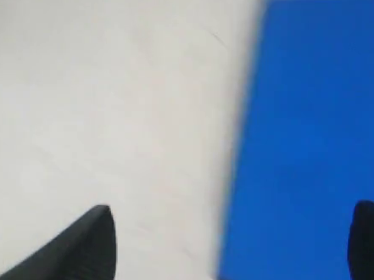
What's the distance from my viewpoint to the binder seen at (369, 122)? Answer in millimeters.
241
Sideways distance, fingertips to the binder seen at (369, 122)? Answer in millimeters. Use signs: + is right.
81
